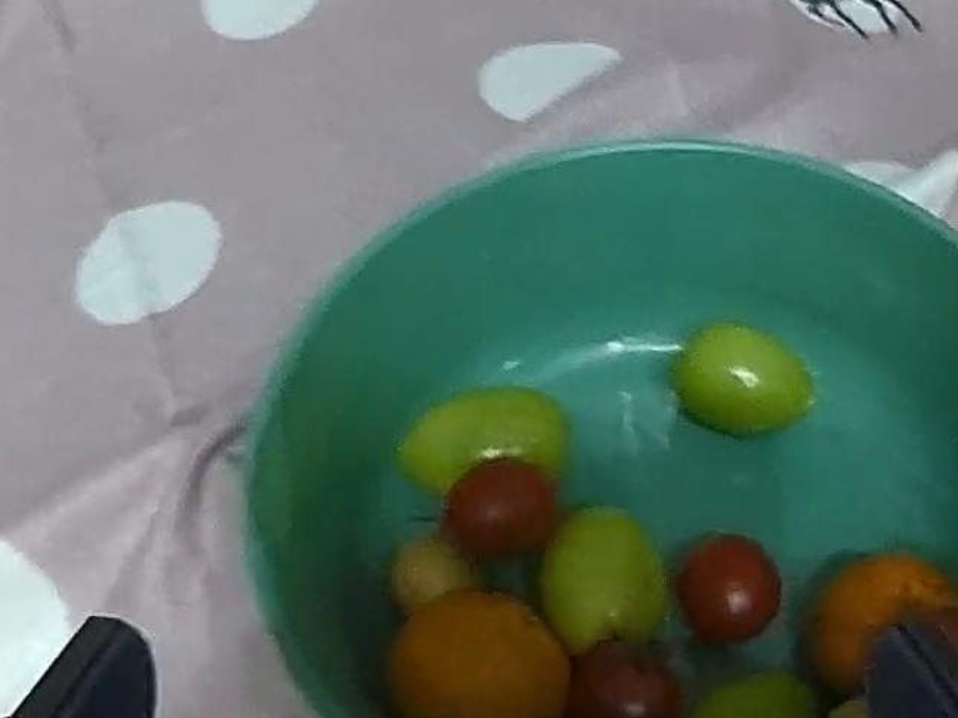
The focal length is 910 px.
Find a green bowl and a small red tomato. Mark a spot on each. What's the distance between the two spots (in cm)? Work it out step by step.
Green bowl: at (952, 433), depth: about 25.2 cm
Small red tomato: at (731, 587), depth: about 23.3 cm
Gap in the image plane: about 8.4 cm
Depth gap = 25.2 - 23.3 = 1.9 cm
Straight-line distance = sqrt(gap in the image plane^2 + depth gap^2) = sqrt(8.4^2 + 1.9^2) = 8.6 cm
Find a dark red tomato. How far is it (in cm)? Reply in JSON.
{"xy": [624, 708], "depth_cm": 20.5}
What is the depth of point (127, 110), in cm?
42.6
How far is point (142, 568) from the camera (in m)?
0.257
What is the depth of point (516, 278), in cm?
28.0
